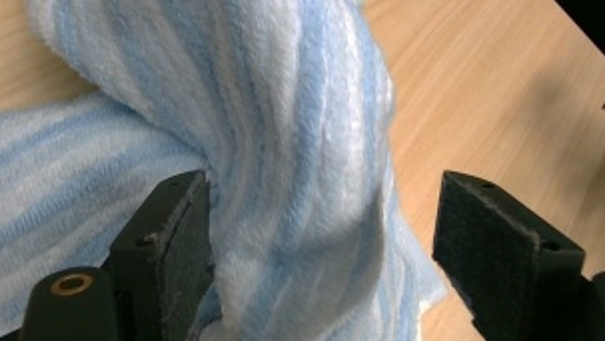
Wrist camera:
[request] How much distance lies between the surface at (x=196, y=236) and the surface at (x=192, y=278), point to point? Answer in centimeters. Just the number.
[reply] 0.8
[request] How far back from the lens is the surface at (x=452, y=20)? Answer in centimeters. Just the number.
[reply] 29.2
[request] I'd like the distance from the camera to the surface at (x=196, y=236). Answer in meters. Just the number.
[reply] 0.087
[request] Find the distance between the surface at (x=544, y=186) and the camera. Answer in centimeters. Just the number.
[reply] 26.9
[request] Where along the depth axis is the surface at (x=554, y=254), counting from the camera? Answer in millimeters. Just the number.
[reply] 70
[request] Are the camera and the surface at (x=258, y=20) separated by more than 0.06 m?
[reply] Yes.
